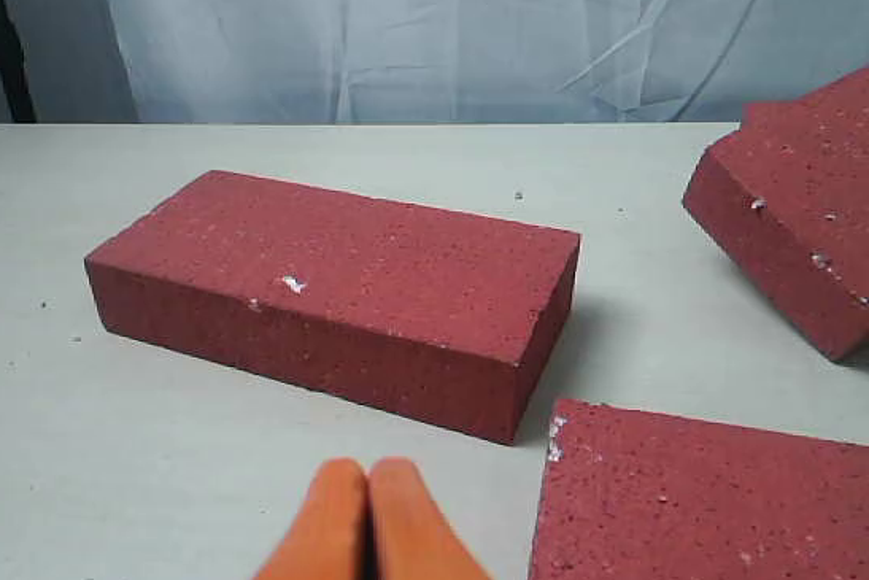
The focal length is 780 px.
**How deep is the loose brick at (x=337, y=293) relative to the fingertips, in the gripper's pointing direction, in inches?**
10.2

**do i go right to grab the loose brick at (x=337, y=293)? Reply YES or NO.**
NO

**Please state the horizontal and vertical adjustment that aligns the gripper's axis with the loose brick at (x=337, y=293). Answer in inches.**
0.5 left, 2.1 down

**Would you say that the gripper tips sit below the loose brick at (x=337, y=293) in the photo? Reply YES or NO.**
YES

